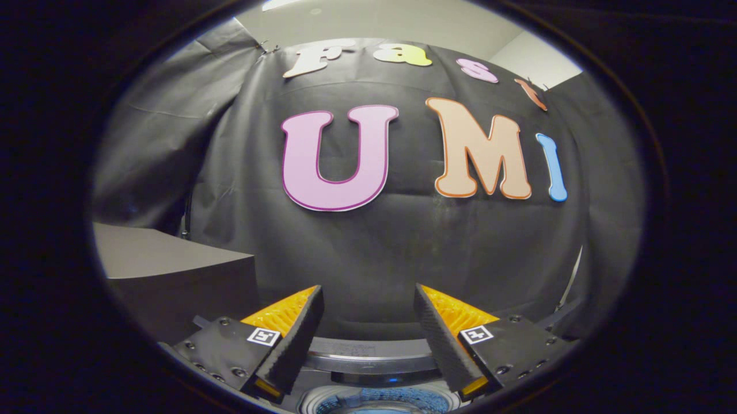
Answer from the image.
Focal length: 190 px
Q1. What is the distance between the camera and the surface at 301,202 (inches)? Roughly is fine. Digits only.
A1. 16

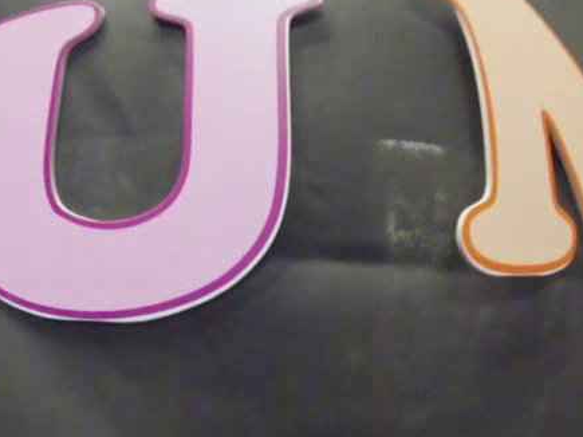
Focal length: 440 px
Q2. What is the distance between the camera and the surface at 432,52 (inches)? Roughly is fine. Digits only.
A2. 12

